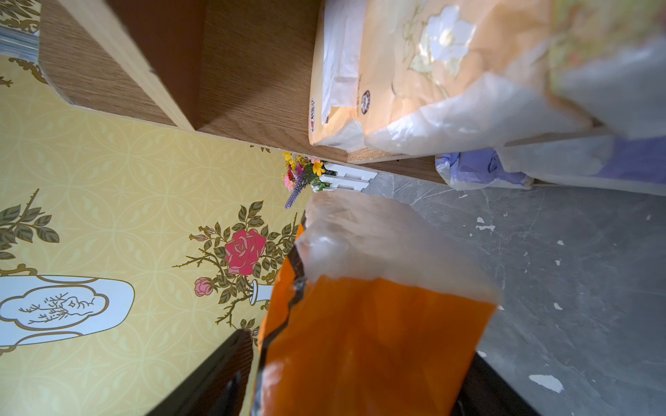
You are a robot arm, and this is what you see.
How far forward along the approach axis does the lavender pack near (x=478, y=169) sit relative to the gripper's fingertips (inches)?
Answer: About 6.5 inches, forward only.
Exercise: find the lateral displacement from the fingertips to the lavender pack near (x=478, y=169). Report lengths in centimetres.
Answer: For the lavender pack near (x=478, y=169): 13.7 centimetres to the right.
